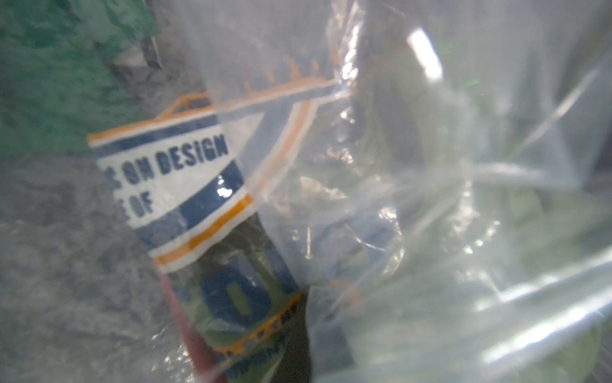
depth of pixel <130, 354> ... 10.1 cm
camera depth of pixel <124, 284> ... 10.0 cm
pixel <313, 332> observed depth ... 7.3 cm
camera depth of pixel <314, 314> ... 8.2 cm
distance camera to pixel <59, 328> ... 9.1 cm
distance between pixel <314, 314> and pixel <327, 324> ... 0.7 cm
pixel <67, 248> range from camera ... 9.2 cm
